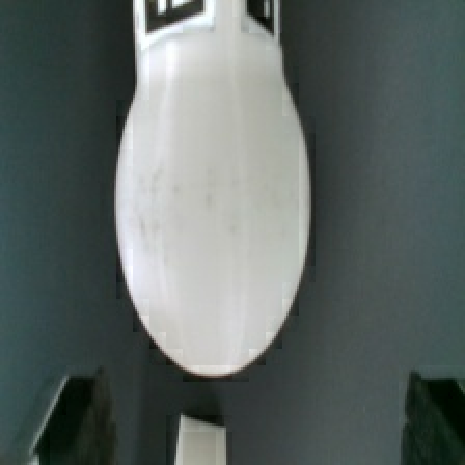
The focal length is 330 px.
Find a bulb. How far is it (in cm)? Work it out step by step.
Pixel: (212, 200)
Endpoints: (117, 187), (308, 187)
Apparent size = 308 - 117 = 191 px
Physical size ≈ 5.5 cm
Distance from the camera = focal length × physical size / apparent size = 330 × 5.5 / 191 = 9.5 cm
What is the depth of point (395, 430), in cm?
15.5
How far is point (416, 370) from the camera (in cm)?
15.2
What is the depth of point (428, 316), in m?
0.15
